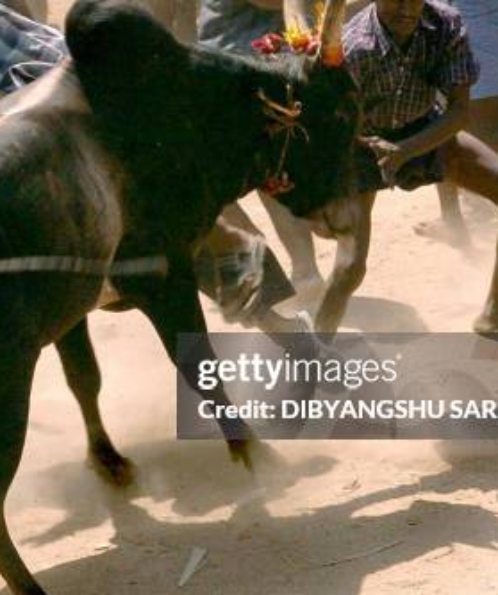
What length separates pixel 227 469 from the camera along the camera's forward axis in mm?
7028

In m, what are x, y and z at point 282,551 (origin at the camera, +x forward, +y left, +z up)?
(6.38, -0.10, -0.77)

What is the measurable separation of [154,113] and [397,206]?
11.3 feet

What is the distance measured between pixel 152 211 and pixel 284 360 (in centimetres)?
125

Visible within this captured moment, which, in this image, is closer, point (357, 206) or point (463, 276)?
point (357, 206)

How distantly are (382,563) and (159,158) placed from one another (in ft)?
4.59

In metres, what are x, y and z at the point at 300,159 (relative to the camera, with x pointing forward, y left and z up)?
(6.84, -0.17, 0.45)

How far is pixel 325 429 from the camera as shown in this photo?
725 cm

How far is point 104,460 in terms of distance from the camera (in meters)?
6.95

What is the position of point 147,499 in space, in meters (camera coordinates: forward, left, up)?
(6.89, 0.34, -0.67)

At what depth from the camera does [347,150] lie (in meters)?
6.90

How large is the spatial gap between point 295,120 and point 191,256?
558mm

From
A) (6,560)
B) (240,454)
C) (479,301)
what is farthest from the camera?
(479,301)

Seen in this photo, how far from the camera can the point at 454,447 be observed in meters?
7.05

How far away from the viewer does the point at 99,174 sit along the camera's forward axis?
243 inches

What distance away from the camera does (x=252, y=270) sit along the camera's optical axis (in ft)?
23.9

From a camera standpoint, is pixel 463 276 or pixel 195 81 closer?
pixel 195 81

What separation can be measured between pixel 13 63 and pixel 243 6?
1655 millimetres

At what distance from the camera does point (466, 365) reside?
770cm

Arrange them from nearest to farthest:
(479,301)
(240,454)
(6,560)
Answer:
(6,560), (240,454), (479,301)

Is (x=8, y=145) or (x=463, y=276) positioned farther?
(x=463, y=276)

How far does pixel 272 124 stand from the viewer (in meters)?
6.68

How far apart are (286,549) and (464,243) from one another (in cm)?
299
